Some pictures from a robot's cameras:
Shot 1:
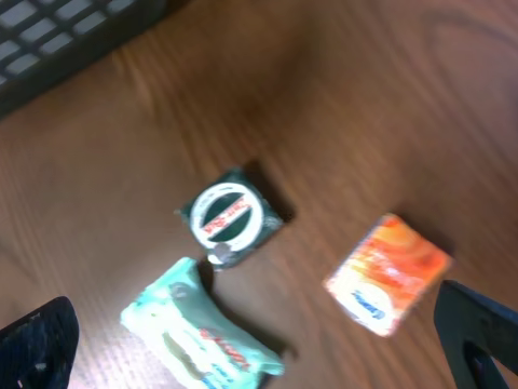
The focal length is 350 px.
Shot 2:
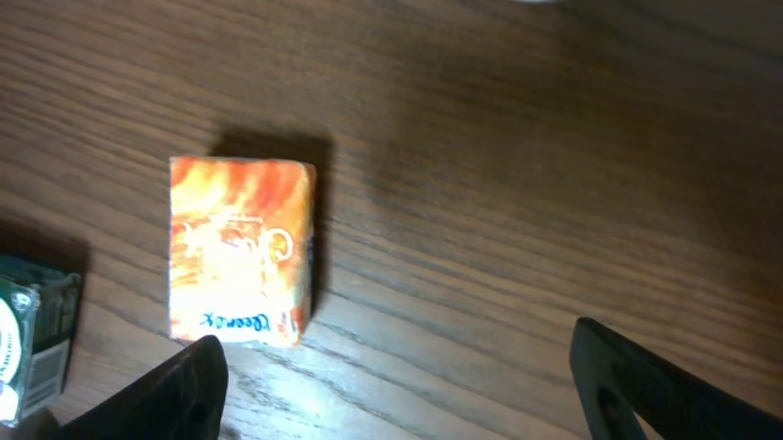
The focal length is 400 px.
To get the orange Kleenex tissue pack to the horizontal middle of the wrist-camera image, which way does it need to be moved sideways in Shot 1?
Left.

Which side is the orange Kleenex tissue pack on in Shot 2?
Left.

